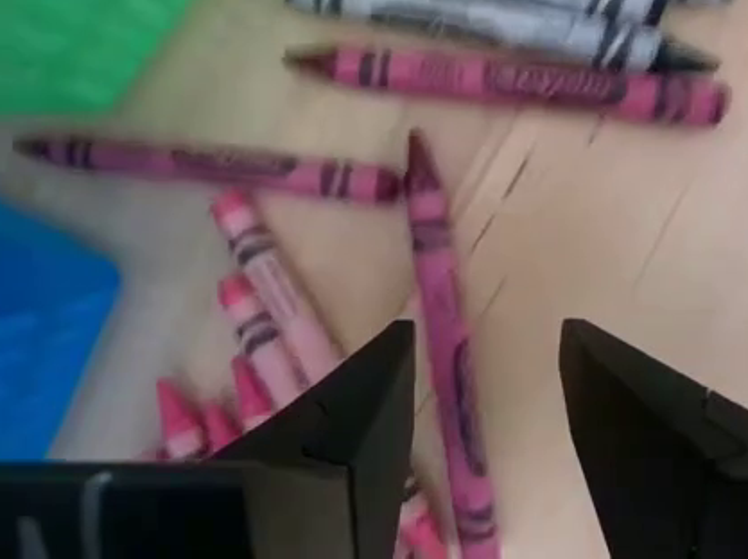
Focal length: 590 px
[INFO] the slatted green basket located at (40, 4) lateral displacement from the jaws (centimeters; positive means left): +8
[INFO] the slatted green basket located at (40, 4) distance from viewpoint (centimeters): 9
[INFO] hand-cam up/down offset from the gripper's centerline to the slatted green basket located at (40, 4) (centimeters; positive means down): -6
